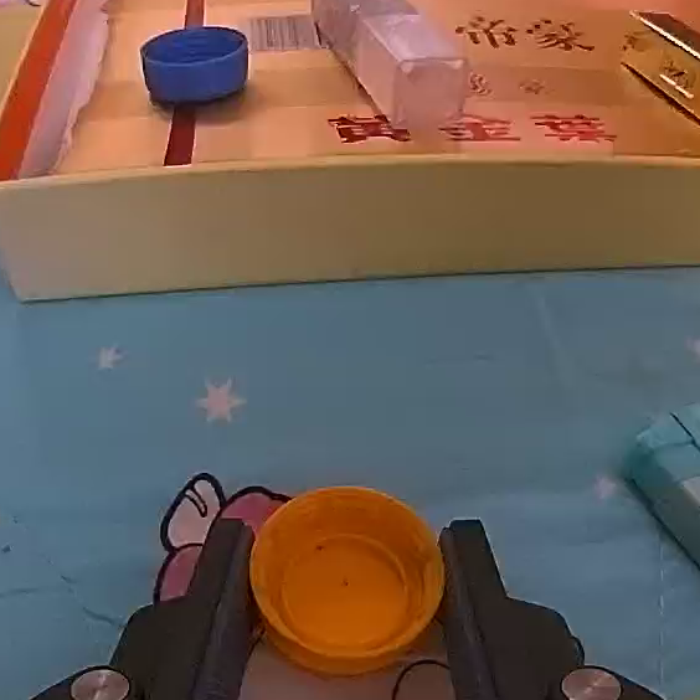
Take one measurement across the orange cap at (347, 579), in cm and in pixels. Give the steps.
Real size ≈ 2.9 cm
Endpoints: (322, 490), (374, 670)
Apparent size = √((374 - 322)² + (670 - 490)²) = 187 px
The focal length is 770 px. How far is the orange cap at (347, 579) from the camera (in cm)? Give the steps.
Distance = focal length · real size / apparent size = 770 · 2.9 / 187 = 11.9 cm
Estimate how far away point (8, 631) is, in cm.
11.4
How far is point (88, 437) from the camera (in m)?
0.14
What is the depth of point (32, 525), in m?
0.13
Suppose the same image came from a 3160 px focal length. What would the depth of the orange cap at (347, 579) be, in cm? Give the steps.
Distance = focal length · real size / apparent size = 3160 · 2.9 / 187 = 49.0 cm
